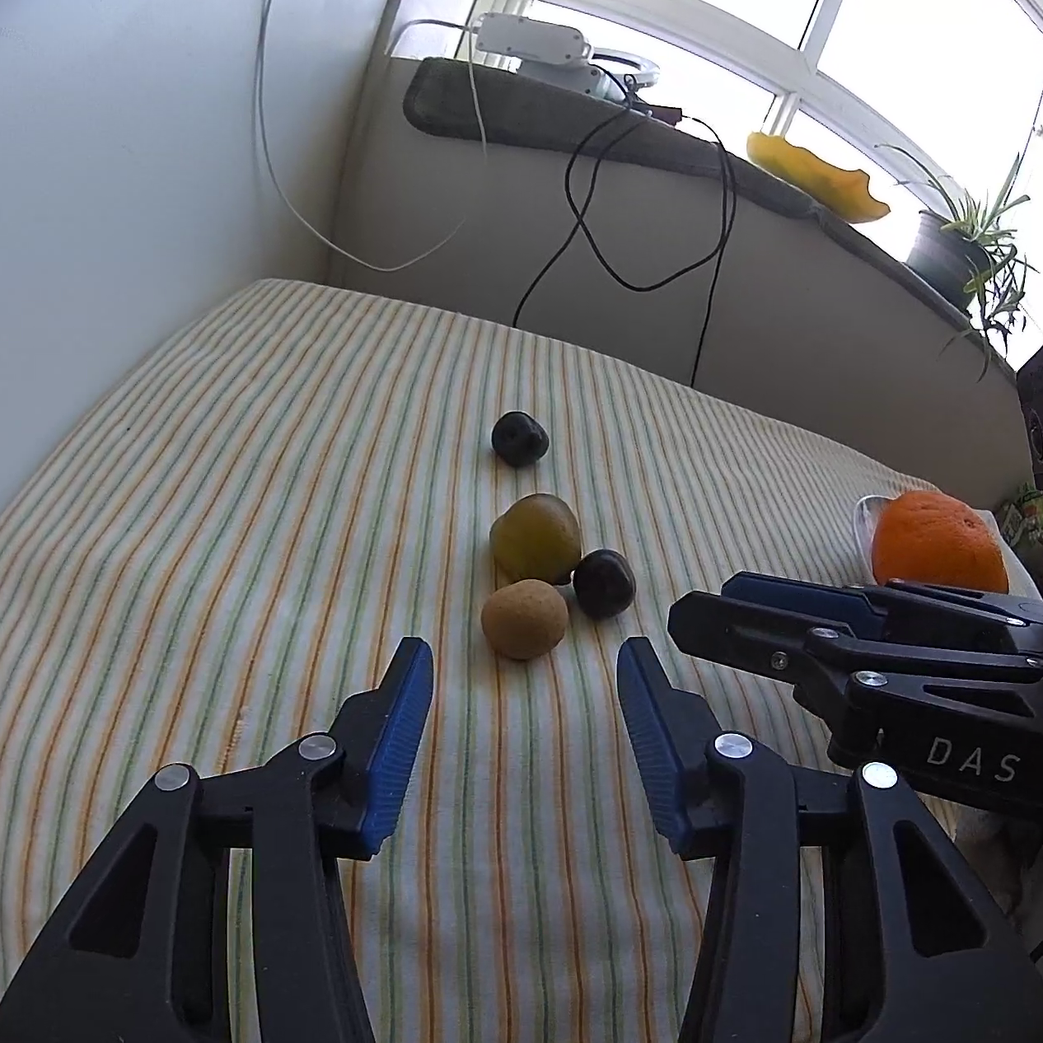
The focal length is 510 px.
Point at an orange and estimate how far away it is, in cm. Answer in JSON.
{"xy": [931, 539], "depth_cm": 16.4}
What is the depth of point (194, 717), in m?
0.107
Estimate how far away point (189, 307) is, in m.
0.235
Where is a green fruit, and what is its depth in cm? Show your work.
Location: (537, 535)
Edge pixels: (490, 539), (580, 539)
Span in pixels = 580 − 490 = 90 px
Actual span ≈ 3.1 cm
Depth = focal length × actual span ÷ span in pixels = 510 × 3.1 ÷ 90 = 17.6 cm
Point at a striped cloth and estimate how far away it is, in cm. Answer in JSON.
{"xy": [286, 494], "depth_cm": 17.3}
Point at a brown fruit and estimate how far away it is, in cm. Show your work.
Location: (524, 617)
Edge pixels: (485, 635), (565, 604)
Span in pixels = √((565 − 485)² + (635 − 604)²) = 86 px
Actual span ≈ 2.6 cm
Depth = focal length × actual span ÷ span in pixels = 510 × 2.6 ÷ 86 = 15.4 cm
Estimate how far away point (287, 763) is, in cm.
7.3
